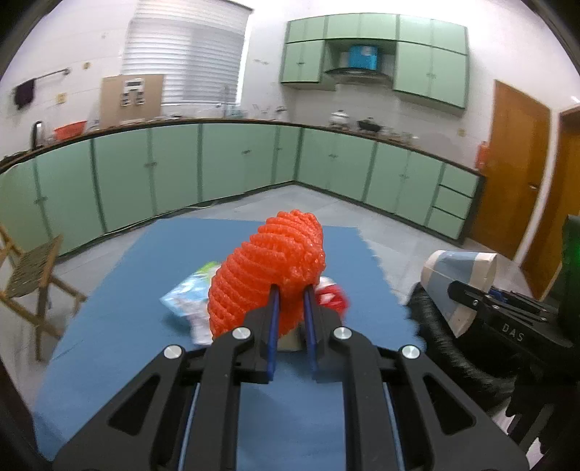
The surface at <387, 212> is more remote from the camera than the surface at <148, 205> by 0.787 metres.
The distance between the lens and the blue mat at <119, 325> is 0.236 metres.
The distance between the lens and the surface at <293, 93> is 2.803 metres.
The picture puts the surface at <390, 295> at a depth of 0.371 metres.
